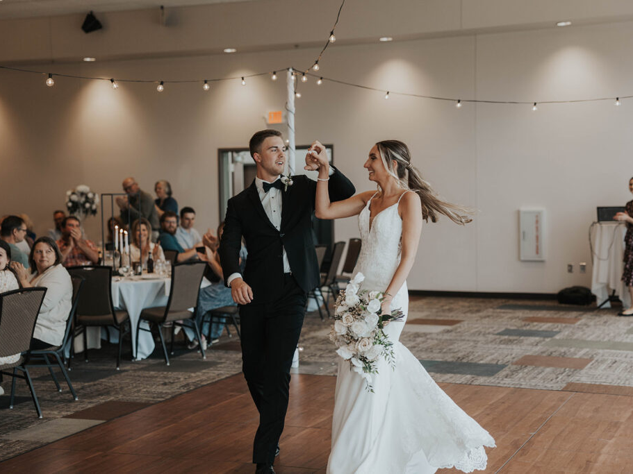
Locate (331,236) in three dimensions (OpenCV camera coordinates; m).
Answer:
(0.24, -0.01, 12.99)

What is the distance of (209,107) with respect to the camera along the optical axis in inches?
528

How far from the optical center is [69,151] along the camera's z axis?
561 inches

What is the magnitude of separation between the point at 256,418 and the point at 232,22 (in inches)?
347

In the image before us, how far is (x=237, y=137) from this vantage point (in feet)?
43.5

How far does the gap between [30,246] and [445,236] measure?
604 cm

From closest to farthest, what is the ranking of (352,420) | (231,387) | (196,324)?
1. (352,420)
2. (231,387)
3. (196,324)

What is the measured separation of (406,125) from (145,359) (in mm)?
6420

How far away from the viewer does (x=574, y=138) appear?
11.3m

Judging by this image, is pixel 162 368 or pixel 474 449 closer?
pixel 474 449

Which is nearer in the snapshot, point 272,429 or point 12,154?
point 272,429

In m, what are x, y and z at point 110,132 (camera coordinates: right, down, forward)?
(-3.67, -1.87, 14.00)

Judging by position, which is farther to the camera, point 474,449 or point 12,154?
point 12,154

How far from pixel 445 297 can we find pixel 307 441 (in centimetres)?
784

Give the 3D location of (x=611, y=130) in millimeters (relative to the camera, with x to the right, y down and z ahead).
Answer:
(4185, -1520, 11106)

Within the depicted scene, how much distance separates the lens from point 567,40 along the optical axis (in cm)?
1133

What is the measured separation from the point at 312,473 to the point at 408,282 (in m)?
8.28

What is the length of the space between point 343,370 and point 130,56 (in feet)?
36.4

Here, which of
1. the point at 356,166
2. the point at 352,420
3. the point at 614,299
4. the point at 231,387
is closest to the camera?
the point at 352,420

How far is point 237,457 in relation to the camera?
437cm

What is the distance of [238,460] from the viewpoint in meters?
4.32

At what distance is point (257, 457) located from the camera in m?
3.82

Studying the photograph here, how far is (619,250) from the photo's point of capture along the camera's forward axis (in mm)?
10148
